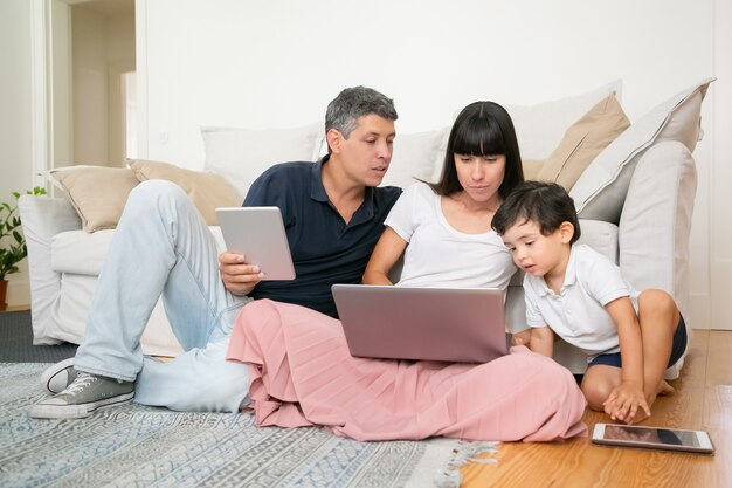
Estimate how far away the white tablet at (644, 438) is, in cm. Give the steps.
Edge pixels: (591, 432), (712, 443)
Real span ≈ 23.4 cm
Span in pixels = √((712 - 591)² + (443 - 432)²) = 121 px
Focal length ≈ 670 px
Depth = focal length × real span / span in pixels = 670 × 23.4 / 121 = 129.6 cm
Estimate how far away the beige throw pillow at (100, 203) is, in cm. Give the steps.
Edge pixels: (52, 177), (137, 178)
Real span ≈ 35.9 cm
Span in pixels = √((137 - 52)² + (178 - 177)²) = 85 px
Depth = focal length × real span / span in pixels = 670 × 35.9 / 85 = 283.0 cm
